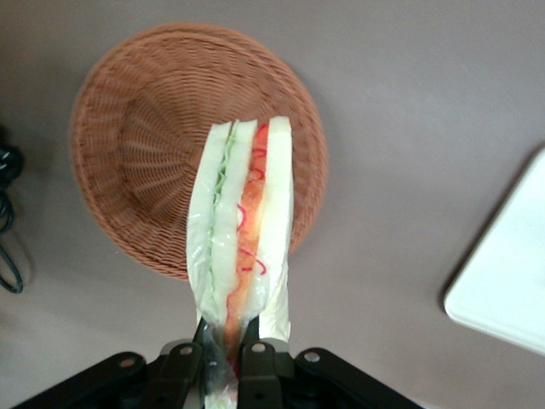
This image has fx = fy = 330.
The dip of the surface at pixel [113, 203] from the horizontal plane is 59°.
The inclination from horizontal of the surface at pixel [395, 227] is 0°.
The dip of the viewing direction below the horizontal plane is 71°.
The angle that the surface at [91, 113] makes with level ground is 62°.
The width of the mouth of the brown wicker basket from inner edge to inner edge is 26.5cm.
